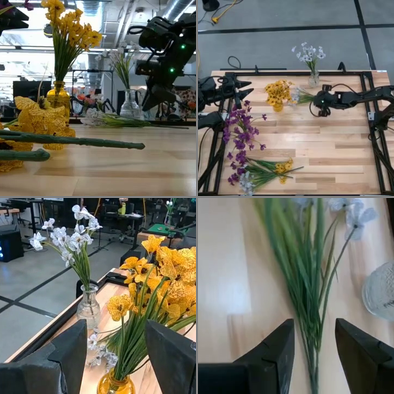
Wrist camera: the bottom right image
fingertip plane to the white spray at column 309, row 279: 7.2 centimetres
